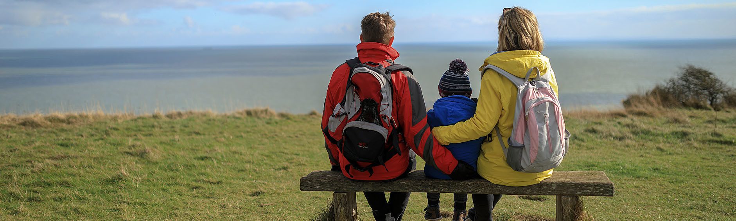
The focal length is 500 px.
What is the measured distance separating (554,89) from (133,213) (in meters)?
4.39

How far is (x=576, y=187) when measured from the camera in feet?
10.8

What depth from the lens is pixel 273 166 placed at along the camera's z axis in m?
7.61

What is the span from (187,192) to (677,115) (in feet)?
32.6

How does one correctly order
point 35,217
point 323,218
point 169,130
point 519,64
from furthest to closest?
point 169,130 → point 35,217 → point 323,218 → point 519,64

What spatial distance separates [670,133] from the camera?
8922 mm

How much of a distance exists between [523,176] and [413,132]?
0.75 m

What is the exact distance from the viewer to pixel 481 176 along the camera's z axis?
337 cm

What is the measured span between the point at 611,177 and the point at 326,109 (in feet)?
15.4

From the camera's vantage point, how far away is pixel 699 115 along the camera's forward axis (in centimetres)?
1082

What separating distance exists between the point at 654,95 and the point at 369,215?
1124cm

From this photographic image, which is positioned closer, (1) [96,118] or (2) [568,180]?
(2) [568,180]

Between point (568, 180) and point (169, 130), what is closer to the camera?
point (568, 180)

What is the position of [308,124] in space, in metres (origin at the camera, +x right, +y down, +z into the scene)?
(-1.39, 0.33, 11.71)

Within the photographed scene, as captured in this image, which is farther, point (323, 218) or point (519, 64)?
point (323, 218)

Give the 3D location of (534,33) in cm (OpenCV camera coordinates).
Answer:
(105, -48, 314)

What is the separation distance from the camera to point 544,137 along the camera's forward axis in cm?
293

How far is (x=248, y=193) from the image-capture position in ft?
20.1

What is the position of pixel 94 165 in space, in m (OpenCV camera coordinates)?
(-3.82, 0.77, 6.96)

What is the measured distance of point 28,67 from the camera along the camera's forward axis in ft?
214

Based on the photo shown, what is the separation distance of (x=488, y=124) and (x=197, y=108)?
2322cm

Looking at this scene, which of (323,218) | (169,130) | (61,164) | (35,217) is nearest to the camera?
(323,218)

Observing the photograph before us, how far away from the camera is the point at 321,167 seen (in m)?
7.61
